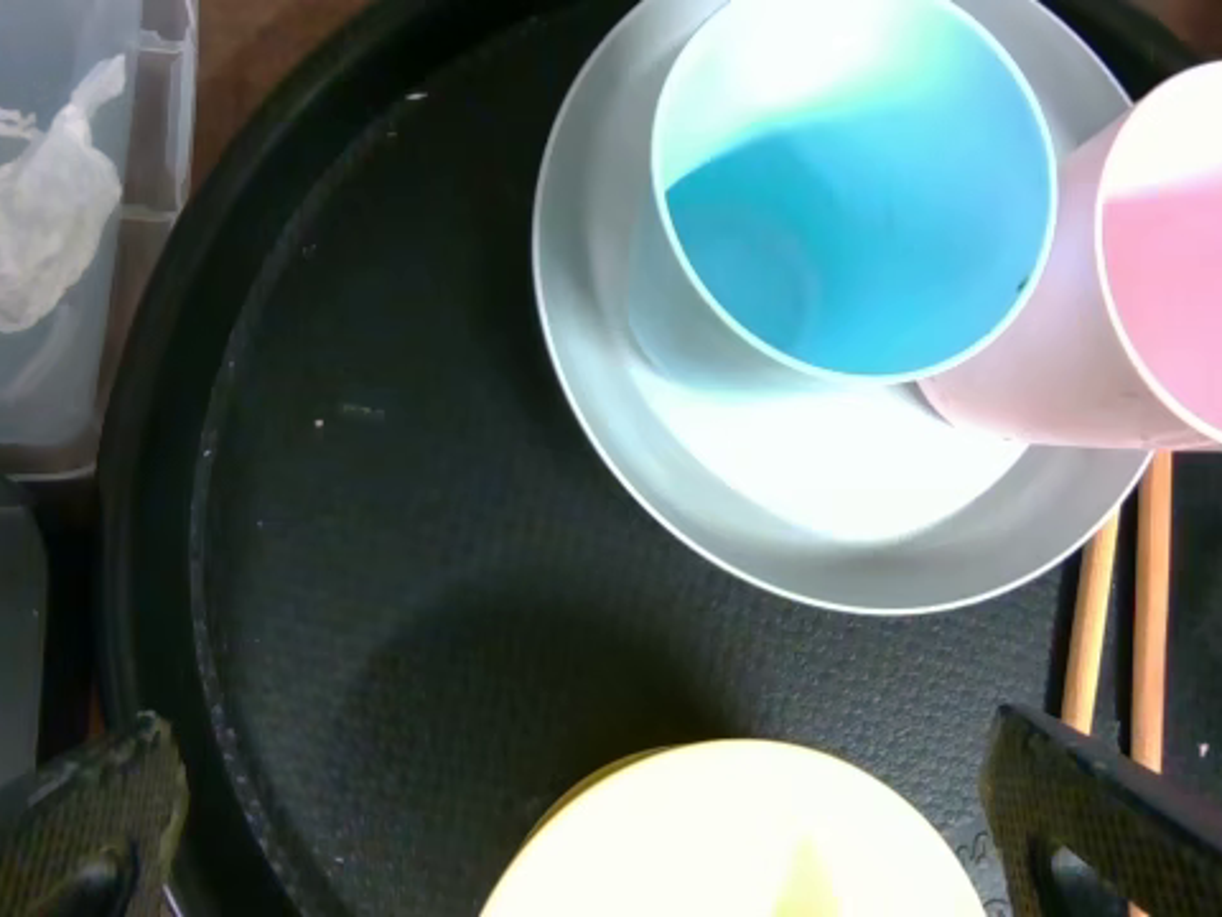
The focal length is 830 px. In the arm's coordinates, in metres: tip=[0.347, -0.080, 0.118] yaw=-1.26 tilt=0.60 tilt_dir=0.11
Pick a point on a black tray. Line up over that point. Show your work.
Black tray: at (416, 625)
Spot straight below the gripper: (521, 648)
Gap right in the picture: about -0.028 m
Gap up in the picture: about 0.006 m
Picture right, in the arm's axes = (cos(yaw), sin(yaw)) = (cos(-1.26), sin(-1.26)) = (0.306, -0.952)
Picture up, in the arm's axes = (-sin(yaw), cos(yaw)) = (0.952, 0.306)
Move = gap right * picture right + gap up * picture up = -0.028 * (0.306, -0.952) + 0.006 * (0.952, 0.306) = (-0.003, 0.028) m
Goal = tip + move = (0.347, -0.080) + (-0.003, 0.028) = (0.344, -0.052) m
Distance to move = sqrt((-0.003)^2 + 0.028^2) = 0.028 m
Lined up before moving (within 0.02 m)? 0.028 >= 0.02, so no
